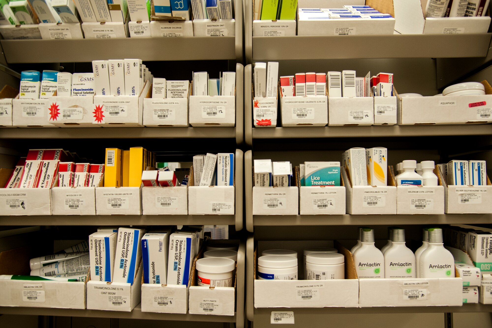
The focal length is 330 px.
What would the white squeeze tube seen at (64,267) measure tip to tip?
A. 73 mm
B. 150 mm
B
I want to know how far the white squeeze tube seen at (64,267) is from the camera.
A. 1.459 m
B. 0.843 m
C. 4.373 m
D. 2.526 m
B
